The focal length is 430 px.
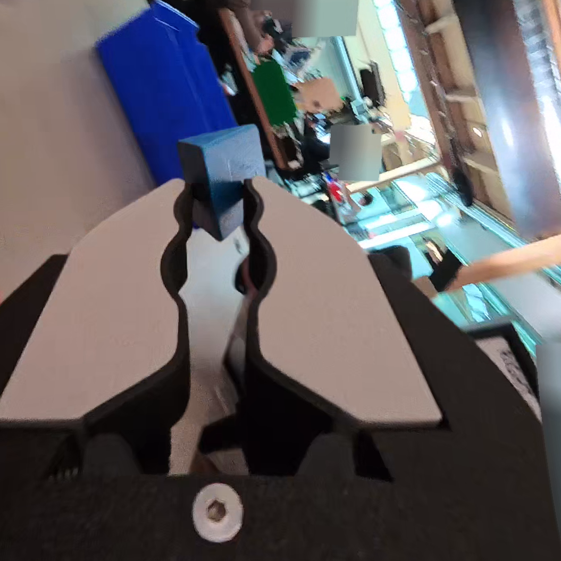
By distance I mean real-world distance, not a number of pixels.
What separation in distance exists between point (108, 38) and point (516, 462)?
0.593 m

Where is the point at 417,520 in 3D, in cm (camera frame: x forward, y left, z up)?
(5.6, -1.4, -2.6)

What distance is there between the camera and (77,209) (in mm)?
380

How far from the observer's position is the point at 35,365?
0.068m

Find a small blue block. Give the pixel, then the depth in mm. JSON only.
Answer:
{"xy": [224, 162], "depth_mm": 128}

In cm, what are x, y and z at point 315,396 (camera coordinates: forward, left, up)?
(7.1, -0.4, -1.7)

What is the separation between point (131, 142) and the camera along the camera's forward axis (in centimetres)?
52.6

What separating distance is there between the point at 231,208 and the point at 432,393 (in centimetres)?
8.3

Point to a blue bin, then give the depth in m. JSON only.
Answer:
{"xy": [160, 91], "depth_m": 0.507}

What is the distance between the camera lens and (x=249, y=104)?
188.6cm

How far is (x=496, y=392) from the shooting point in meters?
0.075

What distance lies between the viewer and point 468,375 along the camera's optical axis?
0.077 m

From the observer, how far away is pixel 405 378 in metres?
0.075

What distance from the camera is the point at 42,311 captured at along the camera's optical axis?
0.077 metres
